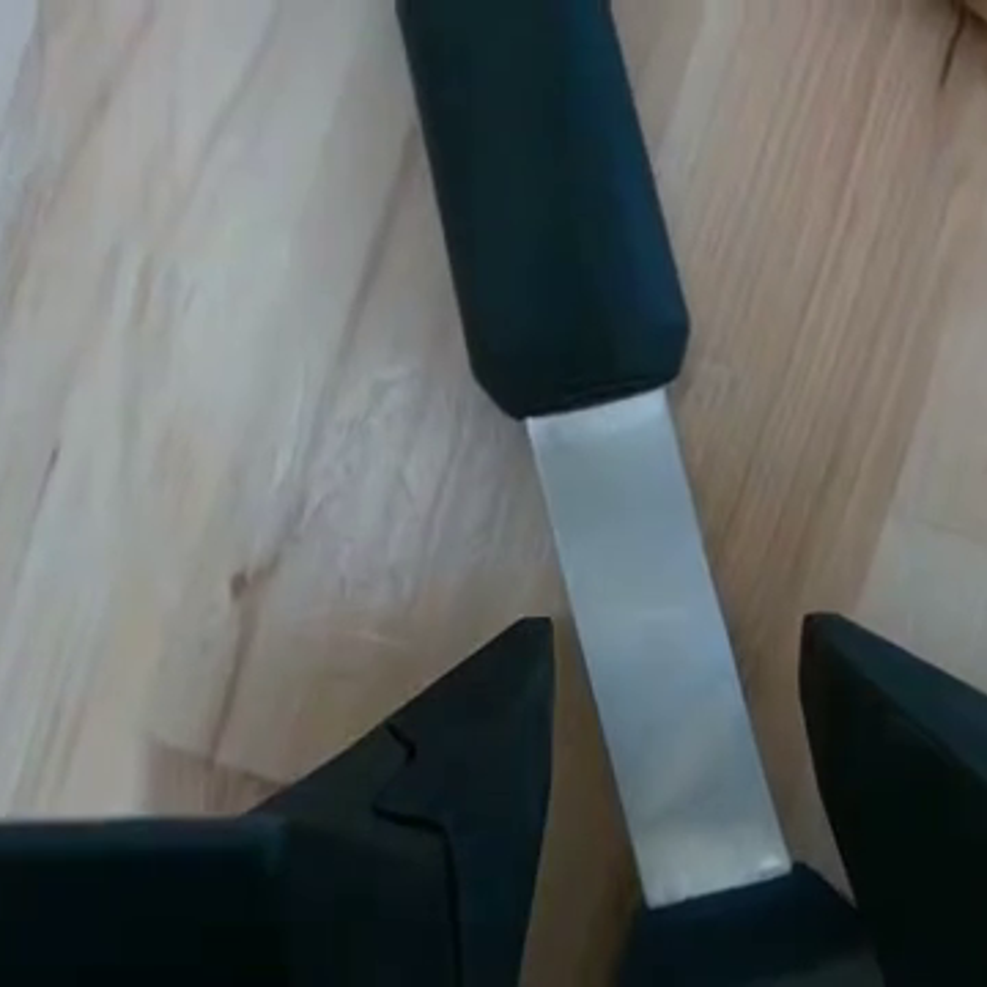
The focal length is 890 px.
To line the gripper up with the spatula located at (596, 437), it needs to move 1 cm to the left.
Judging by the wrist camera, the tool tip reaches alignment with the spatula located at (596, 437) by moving up.
